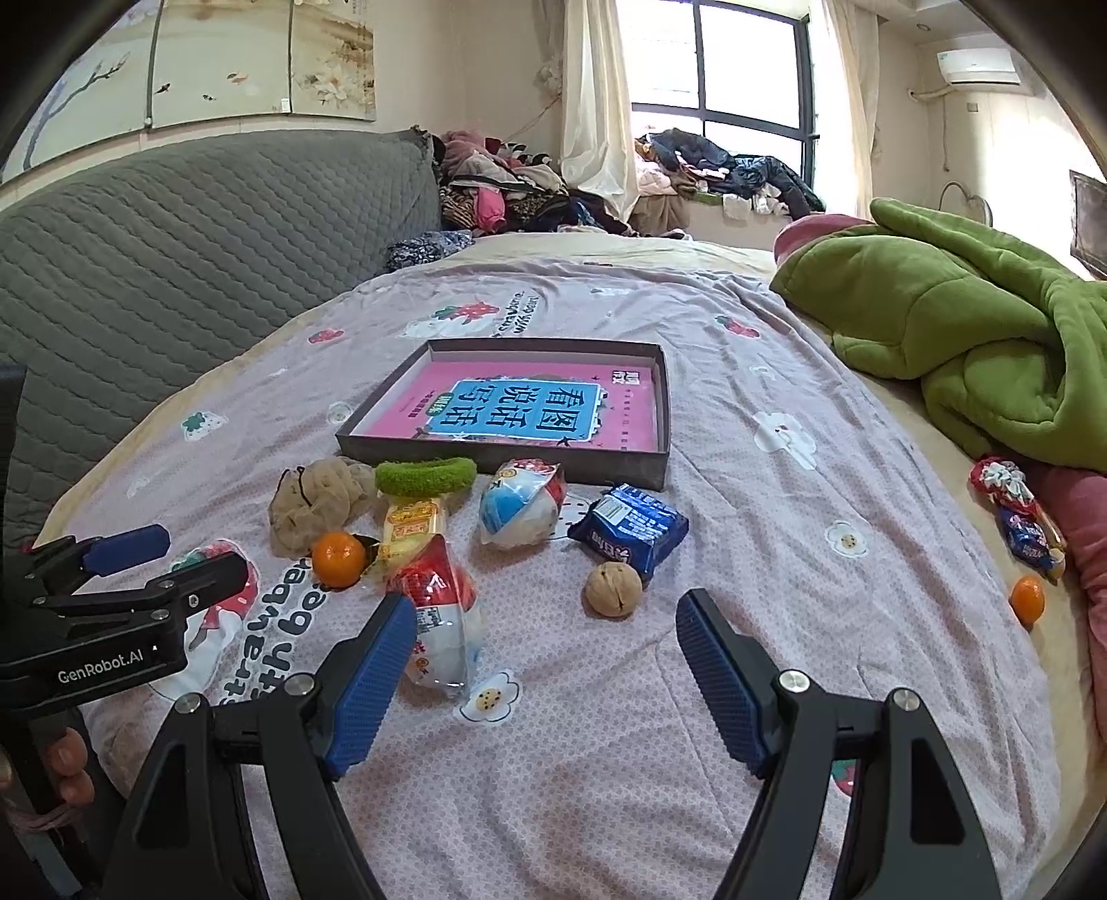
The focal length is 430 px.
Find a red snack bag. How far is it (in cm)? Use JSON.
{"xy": [440, 610], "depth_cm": 18.2}
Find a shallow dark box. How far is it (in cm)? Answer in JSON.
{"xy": [611, 466], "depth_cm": 32.9}
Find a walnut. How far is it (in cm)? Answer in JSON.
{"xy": [613, 589], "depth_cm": 23.1}
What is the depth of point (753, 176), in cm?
202.7
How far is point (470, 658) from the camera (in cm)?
18.7
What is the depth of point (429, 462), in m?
0.35
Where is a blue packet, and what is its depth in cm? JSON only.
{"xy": [630, 530], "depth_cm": 26.3}
